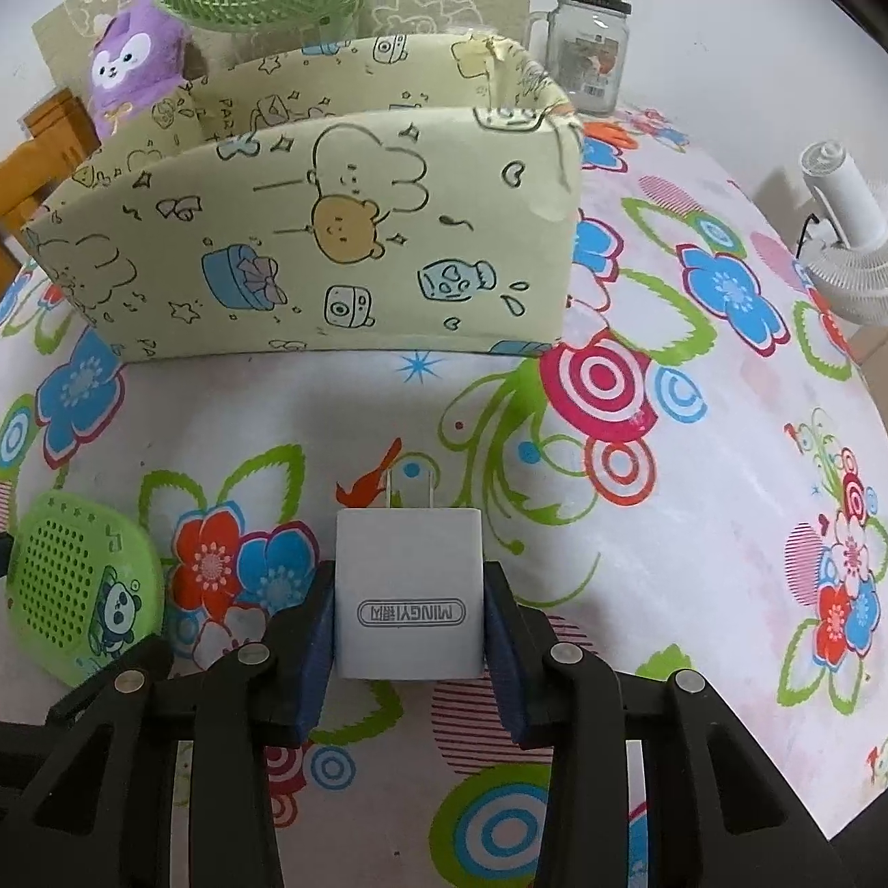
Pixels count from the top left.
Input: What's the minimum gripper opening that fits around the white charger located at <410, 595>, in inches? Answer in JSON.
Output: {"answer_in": 1.5}
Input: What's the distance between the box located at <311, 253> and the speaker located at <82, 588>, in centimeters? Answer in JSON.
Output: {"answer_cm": 14.2}
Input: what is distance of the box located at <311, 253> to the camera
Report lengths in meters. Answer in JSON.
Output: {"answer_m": 0.113}
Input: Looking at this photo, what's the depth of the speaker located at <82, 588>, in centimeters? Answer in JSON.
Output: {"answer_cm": 11.6}
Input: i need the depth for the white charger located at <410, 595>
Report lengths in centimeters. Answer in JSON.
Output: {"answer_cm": 10.4}
